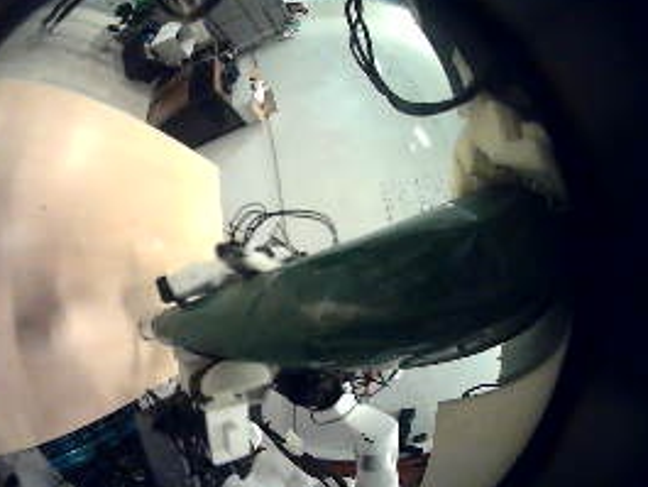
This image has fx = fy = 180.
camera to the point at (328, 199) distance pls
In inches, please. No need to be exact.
About 45 in

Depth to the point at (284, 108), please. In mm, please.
About 1212 mm

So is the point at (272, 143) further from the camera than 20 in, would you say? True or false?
True

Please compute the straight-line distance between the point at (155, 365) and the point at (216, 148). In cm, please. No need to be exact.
About 153 cm

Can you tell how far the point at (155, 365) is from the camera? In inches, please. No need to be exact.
About 10 in

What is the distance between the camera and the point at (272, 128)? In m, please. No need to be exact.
About 1.20 m

